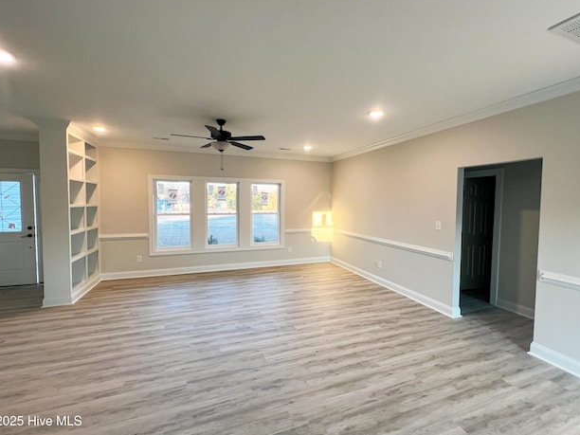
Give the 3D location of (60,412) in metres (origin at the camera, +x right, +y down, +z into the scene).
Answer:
(-1.70, 1.44, 2.04)

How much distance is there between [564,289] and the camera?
266cm

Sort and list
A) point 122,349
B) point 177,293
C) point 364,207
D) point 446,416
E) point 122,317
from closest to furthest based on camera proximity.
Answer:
point 446,416, point 122,349, point 122,317, point 177,293, point 364,207

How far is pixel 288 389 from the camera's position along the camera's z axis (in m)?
2.32

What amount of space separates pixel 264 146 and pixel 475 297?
4.74 metres

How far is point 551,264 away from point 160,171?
20.3 feet

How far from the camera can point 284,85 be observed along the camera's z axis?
8.77 ft

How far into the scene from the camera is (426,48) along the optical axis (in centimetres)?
199

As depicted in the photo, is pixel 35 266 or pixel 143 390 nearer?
pixel 143 390

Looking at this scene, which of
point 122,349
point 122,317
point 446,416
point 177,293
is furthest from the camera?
point 177,293

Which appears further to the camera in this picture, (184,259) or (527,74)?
(184,259)

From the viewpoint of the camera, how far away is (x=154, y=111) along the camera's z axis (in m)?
3.46

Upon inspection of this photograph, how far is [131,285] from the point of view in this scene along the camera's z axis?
16.6 feet

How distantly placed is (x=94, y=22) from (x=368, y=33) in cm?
175

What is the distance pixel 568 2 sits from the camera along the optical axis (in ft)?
4.92

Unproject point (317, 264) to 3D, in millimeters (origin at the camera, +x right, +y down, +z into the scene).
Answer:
(691, 1171, 6829)

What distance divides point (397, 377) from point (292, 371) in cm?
95

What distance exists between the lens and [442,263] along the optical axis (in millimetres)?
3972

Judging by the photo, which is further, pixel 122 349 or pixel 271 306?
pixel 271 306

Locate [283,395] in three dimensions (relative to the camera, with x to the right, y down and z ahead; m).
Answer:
(-0.05, 1.44, 2.24)

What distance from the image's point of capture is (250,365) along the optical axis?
2.65 meters

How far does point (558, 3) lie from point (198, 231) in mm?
5874

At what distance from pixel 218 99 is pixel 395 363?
3.32 metres
